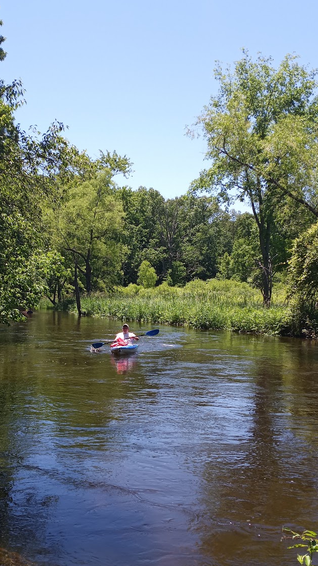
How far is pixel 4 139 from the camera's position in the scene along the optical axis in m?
8.18

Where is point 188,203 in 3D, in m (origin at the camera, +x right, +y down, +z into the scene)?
(4.25, -11.59, 80.64)

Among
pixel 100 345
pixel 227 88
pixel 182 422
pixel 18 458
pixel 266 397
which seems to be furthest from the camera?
pixel 227 88

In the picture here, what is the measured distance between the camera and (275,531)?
640 centimetres

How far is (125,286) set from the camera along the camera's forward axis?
74126 mm

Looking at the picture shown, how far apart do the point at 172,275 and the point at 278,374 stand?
2261 inches

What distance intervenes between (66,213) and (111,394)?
112 feet

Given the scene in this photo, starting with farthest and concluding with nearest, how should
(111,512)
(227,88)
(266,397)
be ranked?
1. (227,88)
2. (266,397)
3. (111,512)

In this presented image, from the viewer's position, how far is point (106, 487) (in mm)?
7703

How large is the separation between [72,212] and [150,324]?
1462cm

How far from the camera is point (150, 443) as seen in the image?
10.0 m

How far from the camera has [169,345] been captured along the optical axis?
24637 mm

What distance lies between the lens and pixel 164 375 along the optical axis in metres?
17.3

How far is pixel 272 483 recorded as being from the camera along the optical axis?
26.5 feet

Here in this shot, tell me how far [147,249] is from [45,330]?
4479 cm

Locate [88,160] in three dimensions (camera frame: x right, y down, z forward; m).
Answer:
(-1.16, -2.02, 9.07)

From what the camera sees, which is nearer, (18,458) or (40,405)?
(18,458)

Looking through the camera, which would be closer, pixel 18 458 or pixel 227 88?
pixel 18 458

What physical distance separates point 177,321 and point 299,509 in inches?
1127

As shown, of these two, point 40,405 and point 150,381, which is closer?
point 40,405

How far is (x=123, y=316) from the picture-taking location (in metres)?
40.9

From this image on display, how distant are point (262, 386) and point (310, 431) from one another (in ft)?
14.8

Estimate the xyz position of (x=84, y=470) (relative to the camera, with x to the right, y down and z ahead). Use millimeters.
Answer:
(-1171, 2969, 8358)
